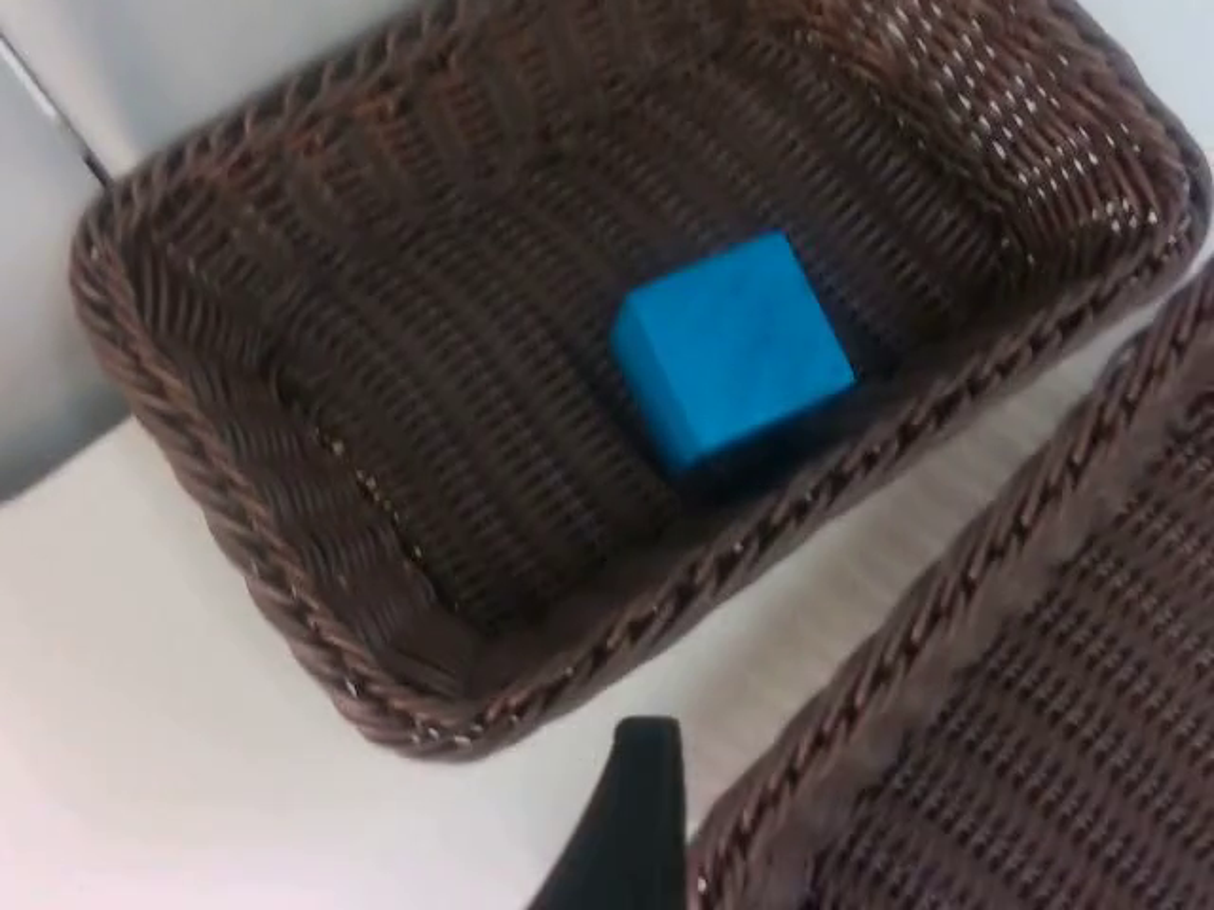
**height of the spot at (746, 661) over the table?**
Its height is 0.000 m.

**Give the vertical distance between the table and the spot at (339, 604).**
It's 0.063 m up.

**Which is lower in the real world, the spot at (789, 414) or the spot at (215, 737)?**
The spot at (215, 737) is lower.

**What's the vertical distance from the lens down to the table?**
It's 0.366 m up.

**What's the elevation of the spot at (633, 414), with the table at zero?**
It's 0.020 m up.

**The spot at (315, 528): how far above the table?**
Its height is 0.048 m.

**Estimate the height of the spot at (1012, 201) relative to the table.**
It's 0.030 m up.

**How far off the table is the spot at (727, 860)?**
It's 0.062 m up.

